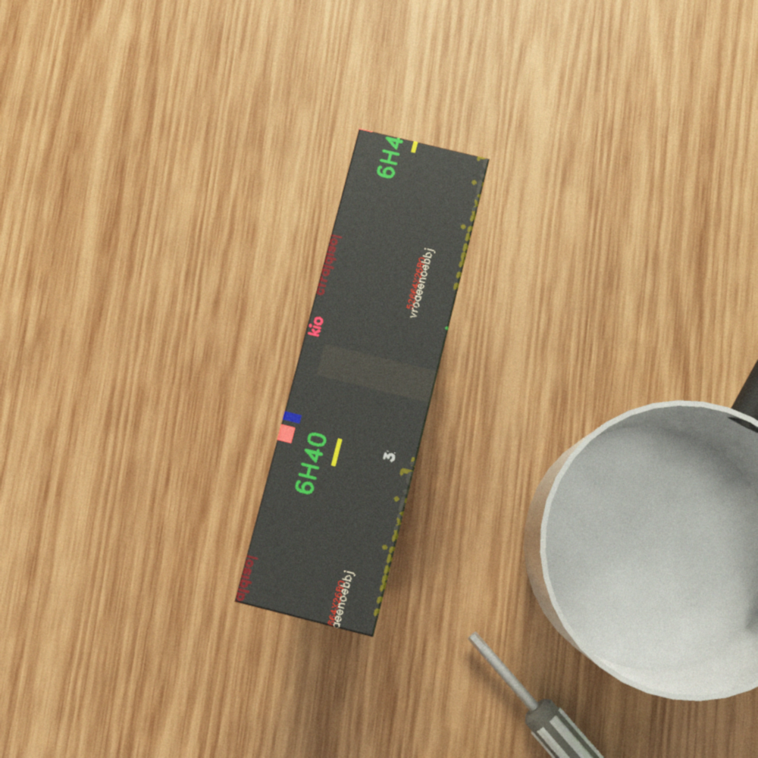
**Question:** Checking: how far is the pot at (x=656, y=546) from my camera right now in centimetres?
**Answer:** 70.0

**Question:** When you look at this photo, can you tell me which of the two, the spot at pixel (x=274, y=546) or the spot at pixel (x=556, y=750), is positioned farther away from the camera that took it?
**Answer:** spot at pixel (x=556, y=750)

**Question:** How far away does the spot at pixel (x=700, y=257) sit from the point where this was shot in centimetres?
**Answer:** 73.3

